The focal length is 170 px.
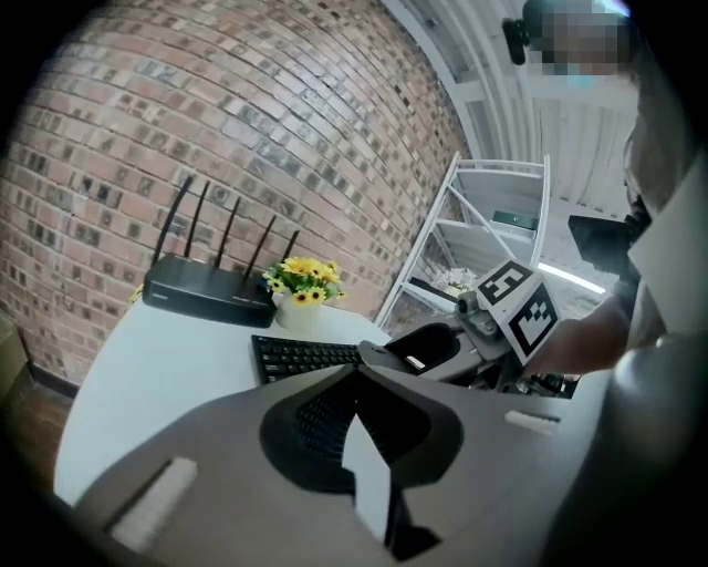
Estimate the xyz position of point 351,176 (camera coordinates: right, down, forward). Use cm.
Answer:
(-0.3, -39.6, 56.7)

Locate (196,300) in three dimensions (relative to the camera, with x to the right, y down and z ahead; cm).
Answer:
(-24.9, 3.0, 21.0)

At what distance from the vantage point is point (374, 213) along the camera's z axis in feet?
2.282

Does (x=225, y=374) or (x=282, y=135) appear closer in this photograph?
(x=225, y=374)

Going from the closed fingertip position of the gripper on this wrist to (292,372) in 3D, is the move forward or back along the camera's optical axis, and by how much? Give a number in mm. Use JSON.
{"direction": "forward", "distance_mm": 95}

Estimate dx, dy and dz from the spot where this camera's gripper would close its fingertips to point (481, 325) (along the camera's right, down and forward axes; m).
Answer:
(0.124, -0.010, 0.032)

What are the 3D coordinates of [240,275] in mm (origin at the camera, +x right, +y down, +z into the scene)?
(-286, -18, 384)

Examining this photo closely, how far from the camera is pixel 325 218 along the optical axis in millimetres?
573

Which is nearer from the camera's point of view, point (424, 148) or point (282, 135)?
point (282, 135)

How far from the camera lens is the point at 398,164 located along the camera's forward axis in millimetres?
675

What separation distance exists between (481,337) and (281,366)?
0.797 ft

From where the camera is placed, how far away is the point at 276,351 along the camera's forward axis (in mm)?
225

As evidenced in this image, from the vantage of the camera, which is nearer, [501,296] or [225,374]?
[501,296]

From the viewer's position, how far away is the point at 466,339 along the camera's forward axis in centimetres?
15.3

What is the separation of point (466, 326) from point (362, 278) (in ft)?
2.071

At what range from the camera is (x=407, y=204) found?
80.3cm

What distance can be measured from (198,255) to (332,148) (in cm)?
54.3

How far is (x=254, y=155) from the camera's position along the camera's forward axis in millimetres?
367

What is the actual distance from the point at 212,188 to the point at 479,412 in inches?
23.21

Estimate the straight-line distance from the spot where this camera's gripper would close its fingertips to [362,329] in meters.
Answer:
0.545

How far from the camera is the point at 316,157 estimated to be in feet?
1.546

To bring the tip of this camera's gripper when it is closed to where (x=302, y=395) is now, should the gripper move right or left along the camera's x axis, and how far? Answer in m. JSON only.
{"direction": "left", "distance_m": 0.029}

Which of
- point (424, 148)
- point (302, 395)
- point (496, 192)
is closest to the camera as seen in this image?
point (302, 395)

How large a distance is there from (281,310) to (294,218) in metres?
0.309

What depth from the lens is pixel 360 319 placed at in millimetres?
768

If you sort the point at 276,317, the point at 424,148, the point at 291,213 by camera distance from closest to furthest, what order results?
the point at 276,317, the point at 291,213, the point at 424,148

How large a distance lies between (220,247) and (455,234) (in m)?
1.121
